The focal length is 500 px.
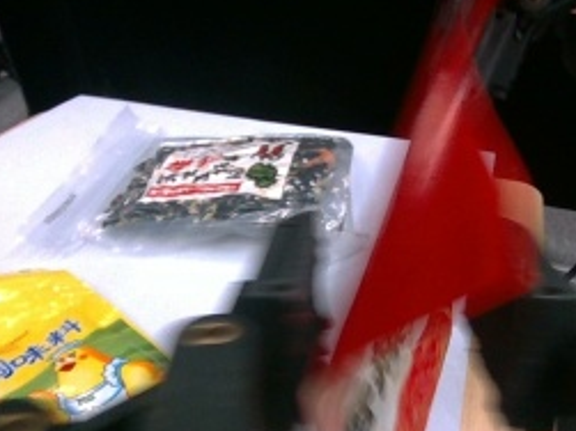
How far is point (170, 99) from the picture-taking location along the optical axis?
1.278 meters

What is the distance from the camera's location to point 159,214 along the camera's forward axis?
39.8 centimetres

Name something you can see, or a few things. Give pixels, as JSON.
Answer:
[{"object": "blurred red packet", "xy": [434, 248]}]

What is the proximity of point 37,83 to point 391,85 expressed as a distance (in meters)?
0.931

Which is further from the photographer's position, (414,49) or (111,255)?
(414,49)

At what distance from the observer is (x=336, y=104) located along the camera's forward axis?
3.563 feet

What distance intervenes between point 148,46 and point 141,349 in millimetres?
1077

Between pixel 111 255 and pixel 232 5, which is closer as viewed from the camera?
pixel 111 255

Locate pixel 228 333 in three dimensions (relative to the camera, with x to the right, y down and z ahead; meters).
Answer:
(-0.008, 0.017, 0.072)

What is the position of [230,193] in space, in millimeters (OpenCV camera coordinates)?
(-43, -16, 393)

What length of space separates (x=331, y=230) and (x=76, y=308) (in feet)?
0.569

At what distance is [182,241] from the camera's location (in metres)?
0.398

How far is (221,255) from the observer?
382 mm

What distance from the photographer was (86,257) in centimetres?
38.8

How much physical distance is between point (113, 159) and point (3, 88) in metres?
2.213

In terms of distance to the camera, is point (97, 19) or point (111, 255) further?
point (97, 19)

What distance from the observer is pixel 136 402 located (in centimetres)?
6.7

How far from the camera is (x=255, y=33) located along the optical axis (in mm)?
1086
